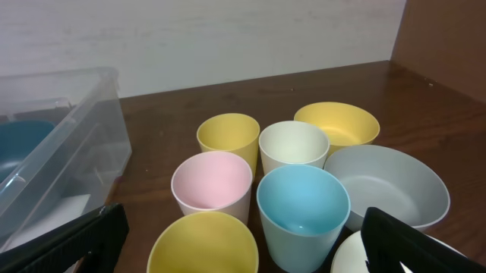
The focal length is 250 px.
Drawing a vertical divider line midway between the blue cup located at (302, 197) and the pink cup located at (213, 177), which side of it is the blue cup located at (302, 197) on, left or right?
Right.
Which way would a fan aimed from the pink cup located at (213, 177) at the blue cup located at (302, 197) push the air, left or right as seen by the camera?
Right.
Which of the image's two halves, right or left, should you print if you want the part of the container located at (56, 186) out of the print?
Right.
